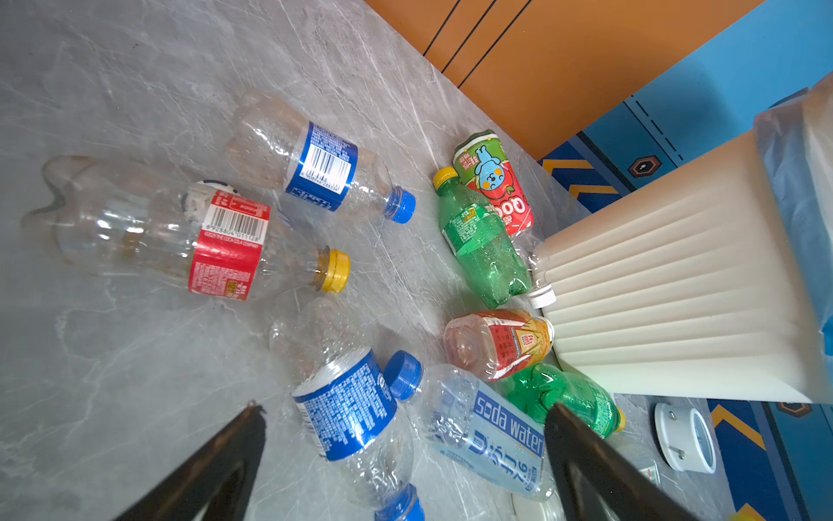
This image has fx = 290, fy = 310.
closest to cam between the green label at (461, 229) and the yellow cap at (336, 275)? The yellow cap
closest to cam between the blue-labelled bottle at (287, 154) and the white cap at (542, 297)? The blue-labelled bottle
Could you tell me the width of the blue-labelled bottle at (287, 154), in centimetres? 5.4 centimetres
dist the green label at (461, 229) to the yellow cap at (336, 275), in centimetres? 15.2 centimetres
